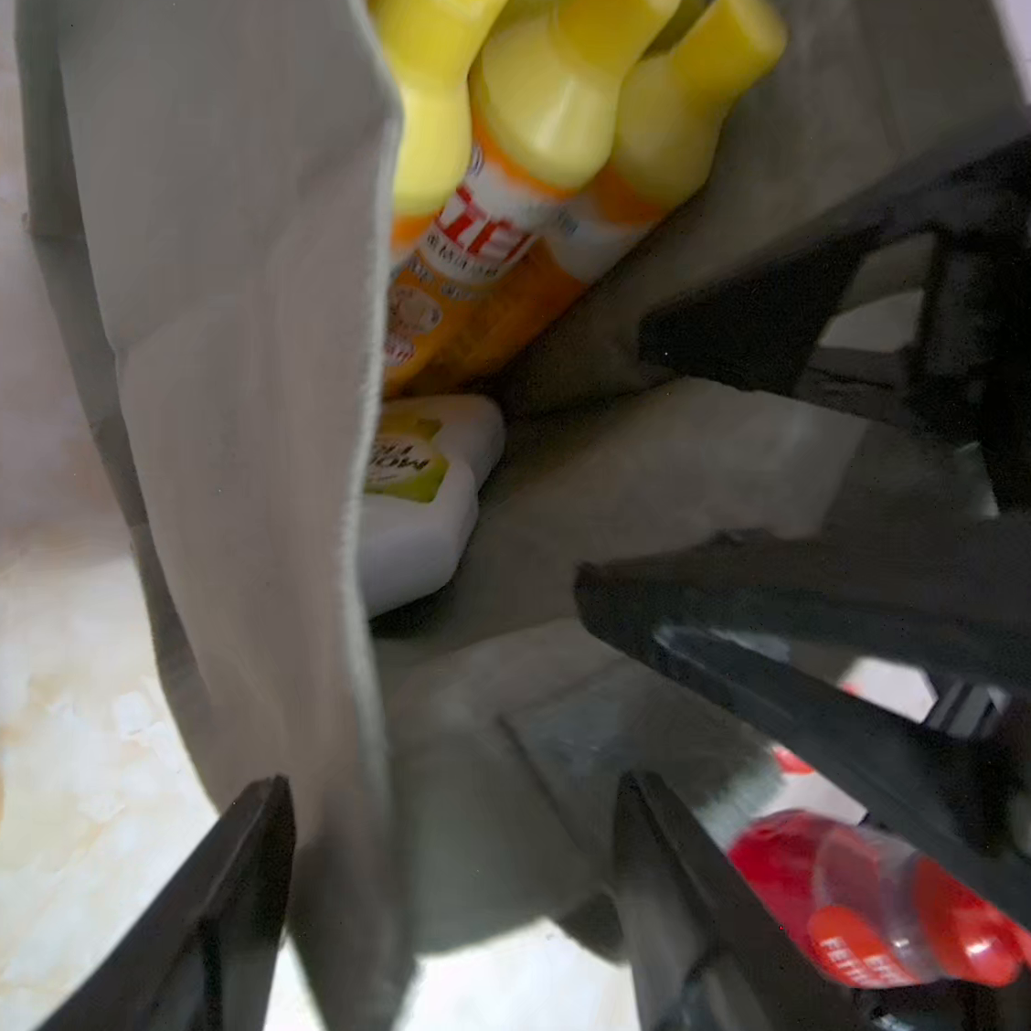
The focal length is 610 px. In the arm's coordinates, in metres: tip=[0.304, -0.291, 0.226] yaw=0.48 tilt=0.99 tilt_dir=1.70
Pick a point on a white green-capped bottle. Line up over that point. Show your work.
White green-capped bottle: pixel (418, 504)
Spot straight below the gripper: (220, 790)
Offset right in the image ≈ 0.032 m
Offset up in the image ≈ 0.085 m
Image right, in the arm's axes = (cos(yaw), sin(yaw)) = (cos(0.48), sin(0.48)) = (0.887, 0.462)
Image up, in the arm's axes = (-sin(yaw), cos(yaw)) = (-0.462, 0.887)
Move = offset right × image right + offset up × image up = 0.032 × (0.887, 0.462) + 0.085 × (-0.462, 0.887) = (-0.011, 0.090) m
Target = tip + move = (0.304, -0.291) + (-0.011, 0.090) = (0.293, -0.201) m
Length of the move = √((-0.011)² + 0.090²) = 0.091 m
Lined up before the move (within 0.02 m)? 0.091 ≥ 0.02, so no
